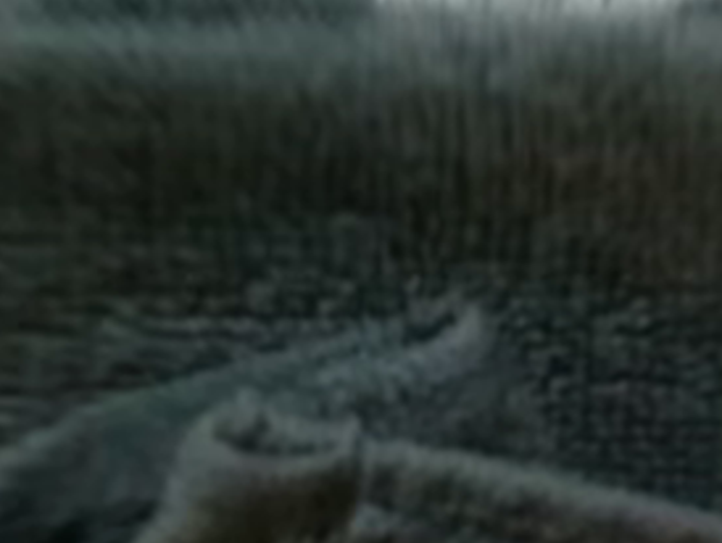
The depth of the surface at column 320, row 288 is 11.5 cm.
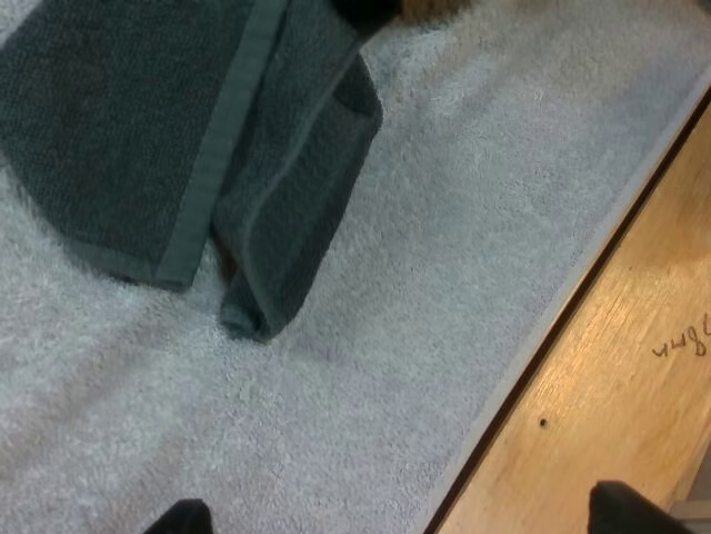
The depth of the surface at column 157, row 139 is 28.3 cm.
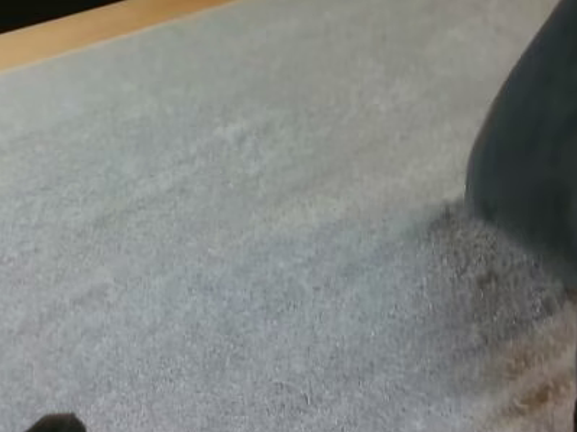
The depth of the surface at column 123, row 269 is 43.1 cm.
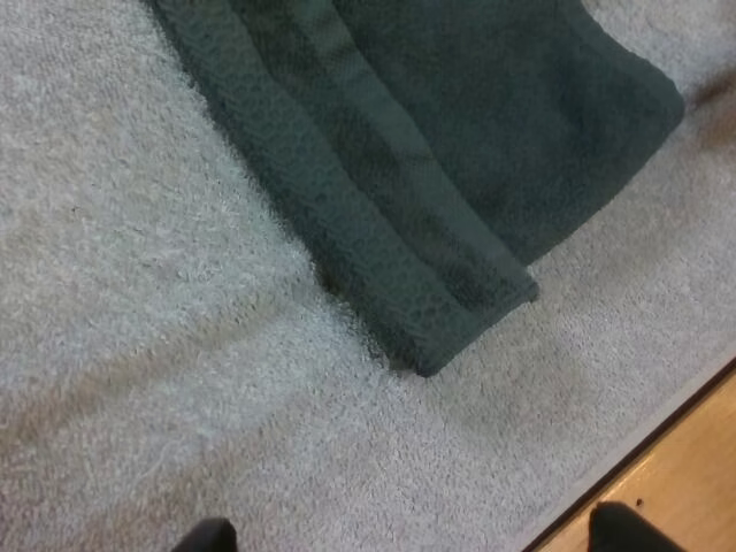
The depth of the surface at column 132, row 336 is 25.9 cm.
